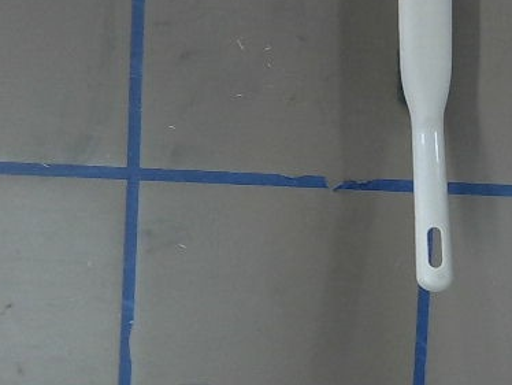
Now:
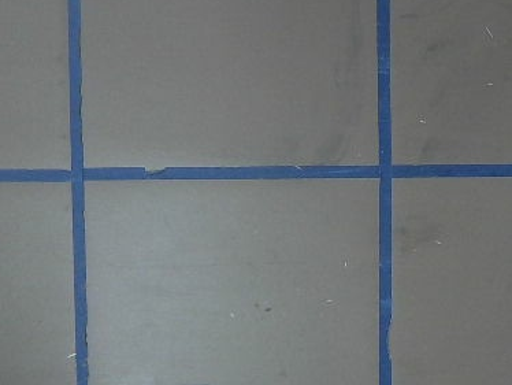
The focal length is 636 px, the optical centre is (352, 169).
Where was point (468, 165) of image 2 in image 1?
[215, 171]
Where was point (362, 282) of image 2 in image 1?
[105, 282]
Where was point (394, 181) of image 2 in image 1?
[142, 184]
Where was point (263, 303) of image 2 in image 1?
[3, 300]
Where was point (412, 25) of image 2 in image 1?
[166, 33]
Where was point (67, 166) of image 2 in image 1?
out of view
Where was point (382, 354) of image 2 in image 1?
[122, 354]
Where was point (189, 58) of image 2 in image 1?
out of view
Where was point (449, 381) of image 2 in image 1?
[188, 382]
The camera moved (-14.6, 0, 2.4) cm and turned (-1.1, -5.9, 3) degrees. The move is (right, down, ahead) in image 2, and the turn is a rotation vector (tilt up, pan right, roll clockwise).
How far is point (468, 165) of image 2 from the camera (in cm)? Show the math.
In image 1: (215, 171)
Lens distortion: small
Without the rotation = (215, 171) rotated by (1.1, 5.9, -3) degrees = (282, 164)
Disparity in x = 282 - 468 = -186 px
Pixels from centre = 282 - 352 = -70 px
Depth = (focal length * move right - pixels from centre * move ahead) / disparity = (636 * (-14.6) - (-70) * 2.4) / (-186) = (-9285.6 - (-168)) / (-186) = -9117.6 / (-186) = 49.0 cm
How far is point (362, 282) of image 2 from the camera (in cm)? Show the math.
In image 1: (105, 282)
Lens distortion: small
Without the rotation = (105, 282) rotated by (1.1, 5.9, -3) degrees = (184, 277)
Disparity in x = 184 - 362 = -178 px
Pixels from centre = 184 - 352 = -168 px
Depth = (focal length * move right - pixels from centre * move ahead) / disparity = (636 * (-14.6) - (-168) * 2.4) / (-178) = (-9285.6 - (-403.2)) / (-178) = -8882.4 / (-178) = 49.9 cm
